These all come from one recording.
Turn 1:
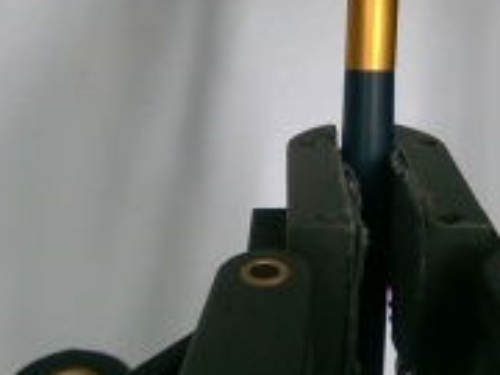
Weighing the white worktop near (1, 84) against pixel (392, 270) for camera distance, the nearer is pixel (392, 270).
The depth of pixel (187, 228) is 197 mm.
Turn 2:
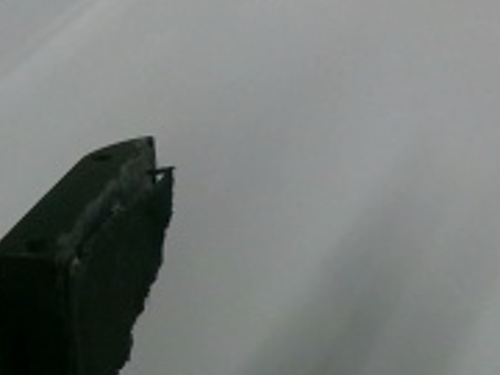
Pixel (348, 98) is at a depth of 210 mm.
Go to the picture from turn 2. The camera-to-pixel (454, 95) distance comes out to 209 mm.
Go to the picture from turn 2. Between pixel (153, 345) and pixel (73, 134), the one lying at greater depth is pixel (73, 134).
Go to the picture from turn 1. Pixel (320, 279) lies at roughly 80 mm from the camera.
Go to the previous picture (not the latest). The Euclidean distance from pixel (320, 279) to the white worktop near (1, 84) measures 168 mm.
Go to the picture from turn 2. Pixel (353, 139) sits 202 mm from the camera.
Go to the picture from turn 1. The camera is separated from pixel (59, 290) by 195 mm.
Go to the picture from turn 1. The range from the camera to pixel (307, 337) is 62 mm.
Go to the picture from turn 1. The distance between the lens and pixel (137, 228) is 198 mm.
